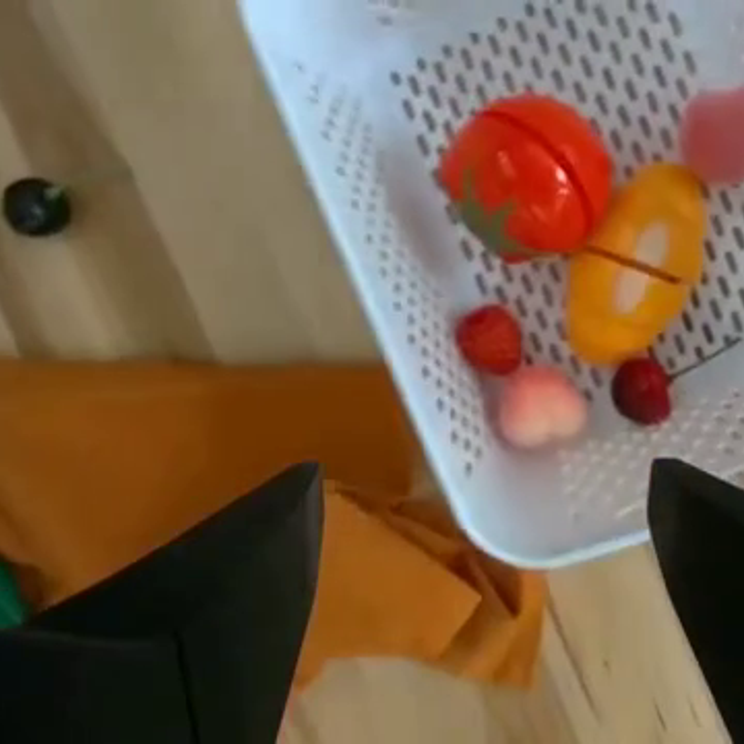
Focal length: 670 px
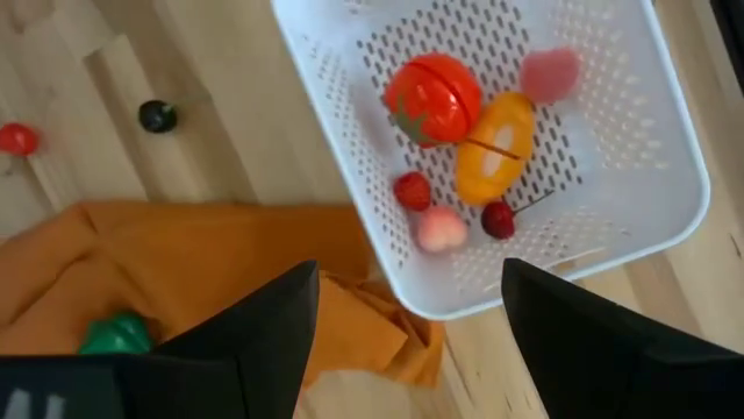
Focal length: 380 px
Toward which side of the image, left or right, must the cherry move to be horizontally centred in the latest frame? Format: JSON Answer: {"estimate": "left"}
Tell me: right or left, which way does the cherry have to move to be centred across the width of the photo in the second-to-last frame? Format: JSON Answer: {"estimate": "left"}
